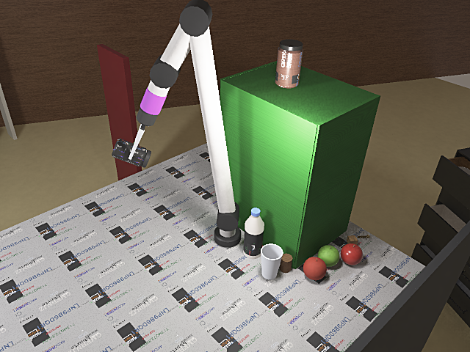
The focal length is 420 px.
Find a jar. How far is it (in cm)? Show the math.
Position in the image: (288, 63)
Edges: (286, 87), (291, 39)
Apparent size = √((291 − 286)² + (87 − 39)²) = 48 px
Physical size ≈ 14.3 cm
Distance = focal length × physical size / apparent size = 420 × 14.3 / 48 = 125.1 cm
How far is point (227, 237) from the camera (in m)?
1.511
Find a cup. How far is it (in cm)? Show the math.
Position in the image: (270, 264)
Edges: (271, 244), (271, 279)
Apparent size = 279 − 244 = 35 px
Physical size ≈ 11.4 cm
Distance = focal length × physical size / apparent size = 420 × 11.4 / 35 = 136.8 cm
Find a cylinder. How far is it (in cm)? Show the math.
Position in the image: (286, 263)
Edges: (284, 272), (287, 253)
Apparent size = √((287 − 284)² + (272 − 253)²) = 19 px
Physical size ≈ 6.5 cm
Distance = focal length × physical size / apparent size = 420 × 6.5 / 19 = 143.7 cm
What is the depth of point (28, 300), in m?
1.306
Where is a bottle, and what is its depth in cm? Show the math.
Position in the image: (253, 235)
Edges: (245, 232), (263, 233)
Apparent size = √((263 − 245)² + (233 − 232)²) = 18 px
Physical size ≈ 6.2 cm
Distance = focal length × physical size / apparent size = 420 × 6.2 / 18 = 144.7 cm
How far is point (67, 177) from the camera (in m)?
3.433
